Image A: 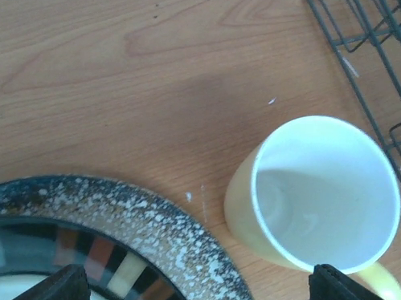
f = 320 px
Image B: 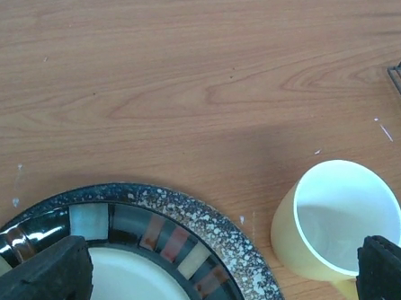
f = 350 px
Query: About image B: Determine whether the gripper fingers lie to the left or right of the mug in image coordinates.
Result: Left.
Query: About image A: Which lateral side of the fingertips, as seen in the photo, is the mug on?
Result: Right.
